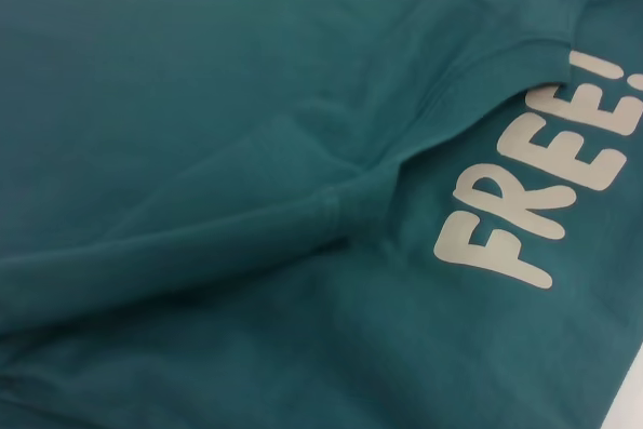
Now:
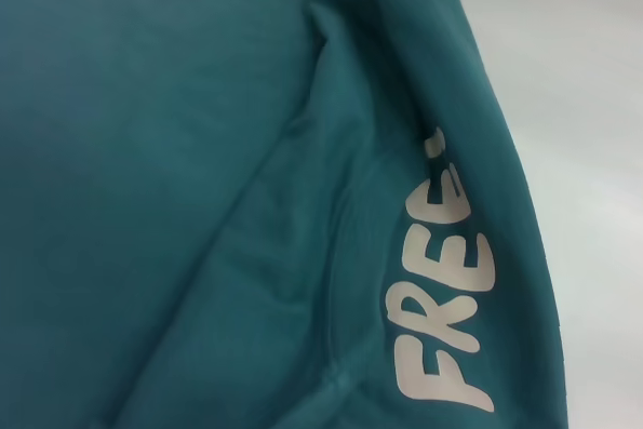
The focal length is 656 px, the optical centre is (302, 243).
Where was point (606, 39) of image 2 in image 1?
out of view
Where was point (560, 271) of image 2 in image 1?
out of view
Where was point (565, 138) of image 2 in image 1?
out of view
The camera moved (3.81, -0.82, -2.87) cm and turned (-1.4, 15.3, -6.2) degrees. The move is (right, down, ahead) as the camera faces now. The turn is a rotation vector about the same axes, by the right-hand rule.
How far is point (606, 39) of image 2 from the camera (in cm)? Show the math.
In image 1: out of view, so can't triangulate
Depth ≈ 54.8 cm
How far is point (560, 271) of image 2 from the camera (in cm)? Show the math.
In image 1: out of view, so can't triangulate
Depth ≈ 36.6 cm
